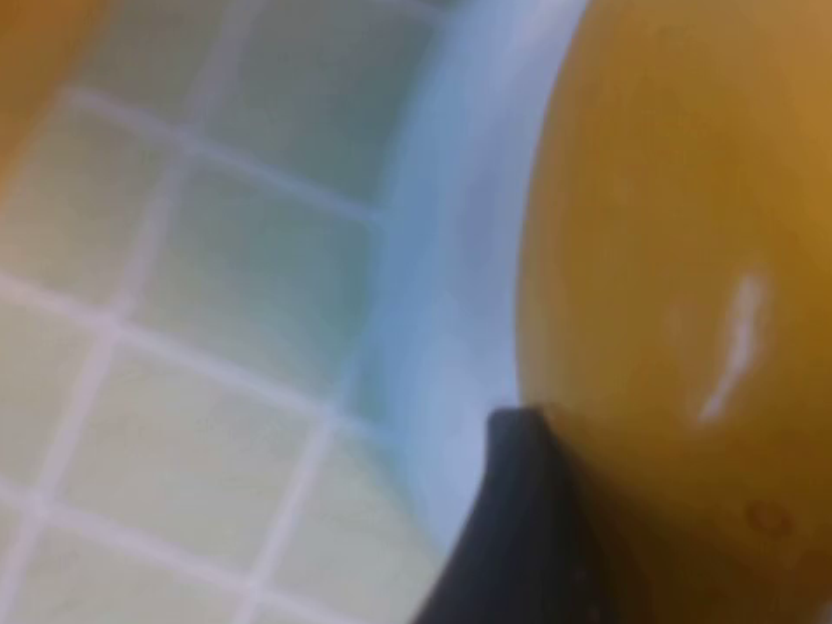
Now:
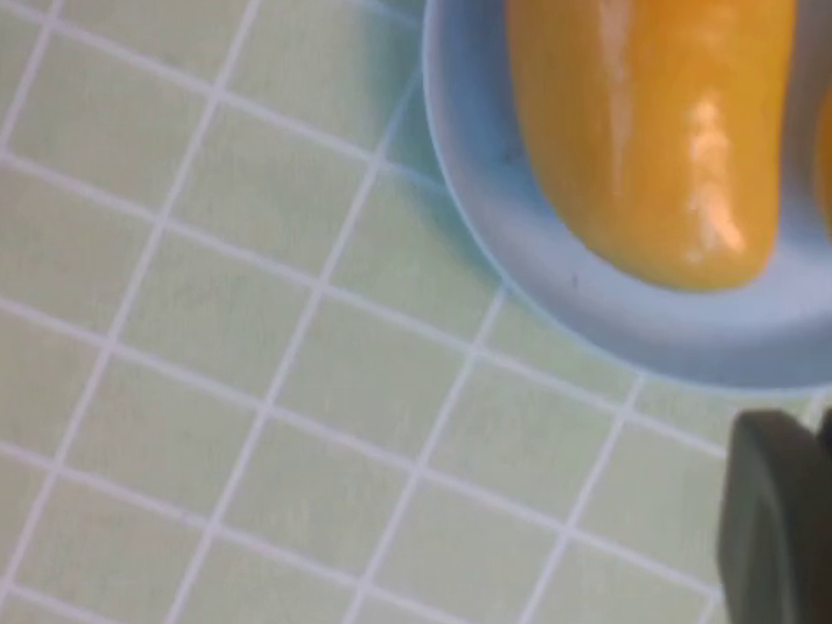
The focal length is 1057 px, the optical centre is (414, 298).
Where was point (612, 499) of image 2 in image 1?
out of view
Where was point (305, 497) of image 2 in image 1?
out of view
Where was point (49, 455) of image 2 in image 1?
out of view
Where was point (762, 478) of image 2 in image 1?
on the gripper
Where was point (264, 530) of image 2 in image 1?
out of view
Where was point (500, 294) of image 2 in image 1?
hidden
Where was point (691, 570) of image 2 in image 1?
out of view
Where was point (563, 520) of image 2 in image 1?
out of view
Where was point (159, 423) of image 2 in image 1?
out of view
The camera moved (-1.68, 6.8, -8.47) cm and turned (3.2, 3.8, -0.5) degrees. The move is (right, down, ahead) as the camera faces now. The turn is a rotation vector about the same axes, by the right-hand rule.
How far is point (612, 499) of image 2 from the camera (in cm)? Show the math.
Same point in image 1: out of view, so can't triangulate
Depth: about 31.8 cm
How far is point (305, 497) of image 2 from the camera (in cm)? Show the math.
Same point in image 1: out of view, so can't triangulate
Depth: about 31.6 cm
